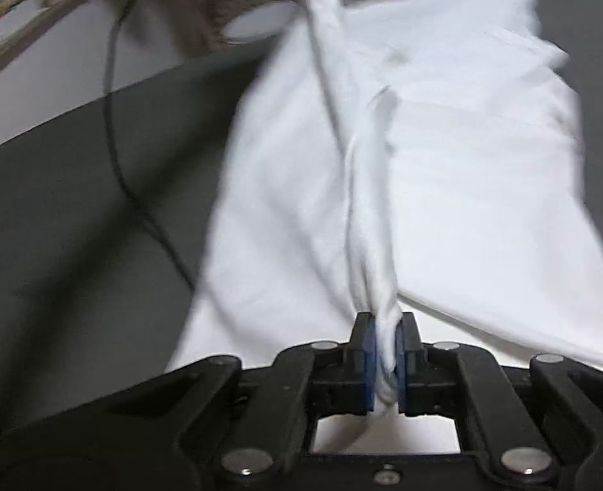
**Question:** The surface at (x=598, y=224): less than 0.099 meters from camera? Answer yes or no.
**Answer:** No

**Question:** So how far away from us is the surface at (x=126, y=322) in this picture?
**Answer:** ~0.318 meters

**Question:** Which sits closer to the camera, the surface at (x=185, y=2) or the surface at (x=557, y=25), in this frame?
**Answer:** The surface at (x=557, y=25)

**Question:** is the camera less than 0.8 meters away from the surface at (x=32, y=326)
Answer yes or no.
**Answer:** Yes

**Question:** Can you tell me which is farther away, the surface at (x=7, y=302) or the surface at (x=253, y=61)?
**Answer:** The surface at (x=253, y=61)

